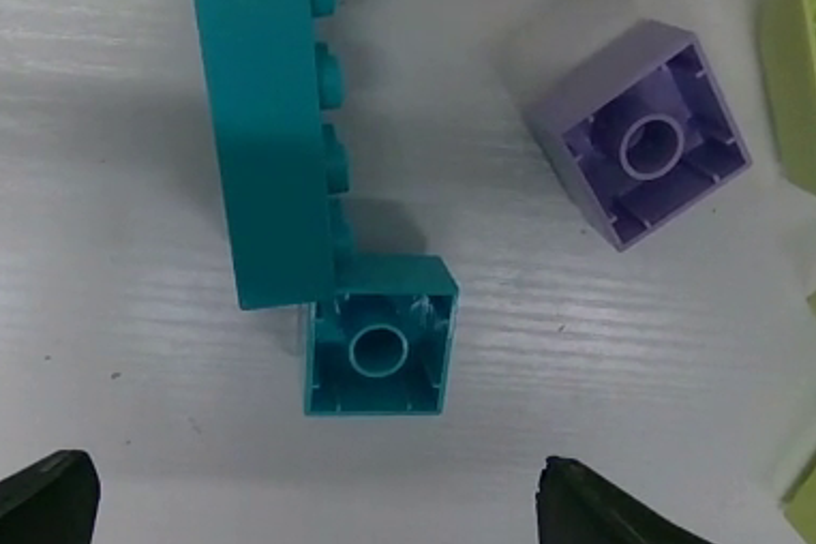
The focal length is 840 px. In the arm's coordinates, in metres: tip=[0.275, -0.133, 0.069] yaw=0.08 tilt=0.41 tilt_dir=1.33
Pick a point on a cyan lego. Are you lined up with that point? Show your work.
Cyan lego: pixel (273, 73)
Spot straight below the gripper: (278, 334)
Gap right in the picture ≈ -0.001 m
Gap up in the picture ≈ 0.063 m
Picture right, in the arm's axes = (cos(yaw), sin(yaw)) = (cos(0.08), sin(0.08)) = (0.997, 0.080)
Picture up, in the arm's axes = (-sin(yaw), cos(yaw)) = (-0.080, 0.997)
Move = gap right × picture right + gap up × picture up = -0.001 × (0.997, 0.080) + 0.063 × (-0.080, 0.997) = (-0.006, 0.063) m
Goal = tip + move = (0.275, -0.133) + (-0.006, 0.063) = (0.269, -0.070) m
Length of the move = √((-0.006)² + 0.063²) = 0.063 m
Lined up (within 0.02 m)? 0.063 ≥ 0.02, so no
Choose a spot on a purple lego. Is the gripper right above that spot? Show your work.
Purple lego: pixel (639, 138)
Spot straight below the gripper: (278, 334)
Gap right in the picture ≈ 0.073 m
Gap up in the picture ≈ 0.048 m
Picture right, in the arm's axes = (cos(yaw), sin(yaw)) = (cos(0.08), sin(0.08)) = (0.997, 0.080)
Picture up, in the arm's axes = (-sin(yaw), cos(yaw)) = (-0.080, 0.997)
Move = gap right × picture right + gap up × picture up = 0.073 × (0.997, 0.080) + 0.048 × (-0.080, 0.997) = (0.069, 0.054) m
Goal = tip + move = (0.275, -0.133) + (0.069, 0.054) = (0.344, -0.079) m
Length of the move = √(0.069² + 0.054²) = 0.088 m
Lined up (within 0.02 m)? 0.088 ≥ 0.02, so no
